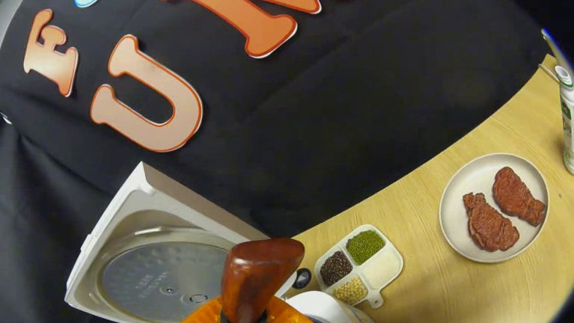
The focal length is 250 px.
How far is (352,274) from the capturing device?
0.404 metres

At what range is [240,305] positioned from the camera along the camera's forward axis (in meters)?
0.086

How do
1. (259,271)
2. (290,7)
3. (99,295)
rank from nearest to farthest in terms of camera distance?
(259,271) < (99,295) < (290,7)

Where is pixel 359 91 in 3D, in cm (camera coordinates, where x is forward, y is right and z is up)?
(47.2, 15.6, 16.7)

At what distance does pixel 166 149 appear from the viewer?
1.880 ft

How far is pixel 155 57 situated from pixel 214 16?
16.6cm

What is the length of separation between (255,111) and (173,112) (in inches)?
7.63

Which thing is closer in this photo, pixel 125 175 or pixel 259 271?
pixel 259 271

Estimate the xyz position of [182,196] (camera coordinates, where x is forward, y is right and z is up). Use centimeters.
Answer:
(15.8, -7.4, -2.8)

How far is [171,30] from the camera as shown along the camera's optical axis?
387 millimetres

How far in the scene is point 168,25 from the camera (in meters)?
0.379

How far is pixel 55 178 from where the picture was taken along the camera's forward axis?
0.537 meters

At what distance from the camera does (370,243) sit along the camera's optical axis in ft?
1.428

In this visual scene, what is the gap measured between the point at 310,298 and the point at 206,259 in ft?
0.467

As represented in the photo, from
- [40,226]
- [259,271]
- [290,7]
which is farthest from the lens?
[40,226]

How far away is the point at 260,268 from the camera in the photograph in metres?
0.080

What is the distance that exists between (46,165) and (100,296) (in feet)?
2.427

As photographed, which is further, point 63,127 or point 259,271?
point 63,127

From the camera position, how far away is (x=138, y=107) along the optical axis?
49.7cm

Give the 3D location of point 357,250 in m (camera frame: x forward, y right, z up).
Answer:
(0.446, 0.151, -0.199)

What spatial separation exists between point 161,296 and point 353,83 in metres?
0.512

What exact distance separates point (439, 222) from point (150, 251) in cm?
44.8

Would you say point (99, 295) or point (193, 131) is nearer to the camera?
point (99, 295)
